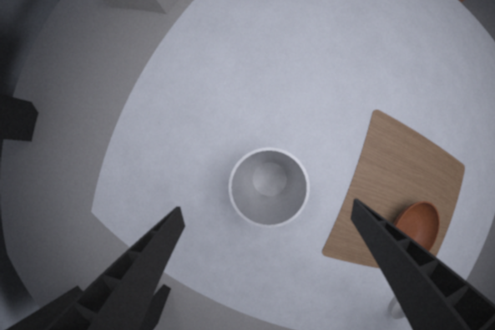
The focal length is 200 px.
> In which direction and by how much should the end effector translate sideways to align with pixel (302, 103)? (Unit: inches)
2.5 inches to the right.
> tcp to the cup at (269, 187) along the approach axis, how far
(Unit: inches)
7.5 inches.
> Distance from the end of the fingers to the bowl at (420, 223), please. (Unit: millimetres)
377 millimetres.
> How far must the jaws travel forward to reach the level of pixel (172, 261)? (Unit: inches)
6.2 inches.
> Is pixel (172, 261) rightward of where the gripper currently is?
No.
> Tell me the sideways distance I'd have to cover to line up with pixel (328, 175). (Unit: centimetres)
10.4 centimetres to the right.
